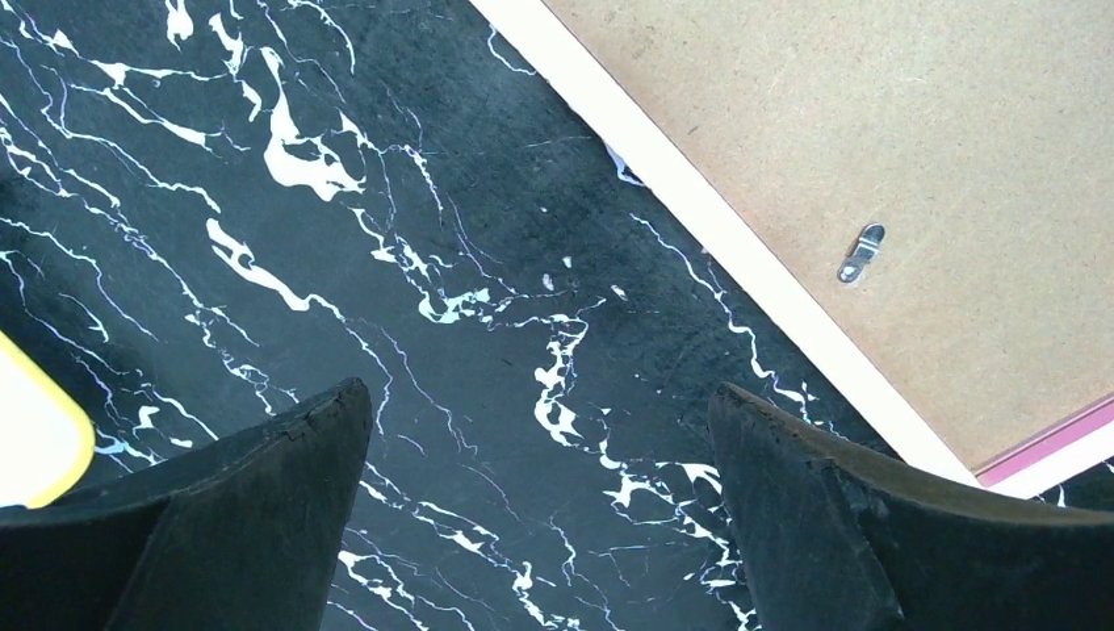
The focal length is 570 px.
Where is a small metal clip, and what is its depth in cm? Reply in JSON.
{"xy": [865, 250], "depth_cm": 20.7}
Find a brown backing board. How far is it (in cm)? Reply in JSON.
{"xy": [914, 115], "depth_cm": 18.9}
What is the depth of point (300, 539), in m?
0.107
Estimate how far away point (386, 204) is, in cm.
22.1
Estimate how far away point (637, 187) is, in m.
0.210
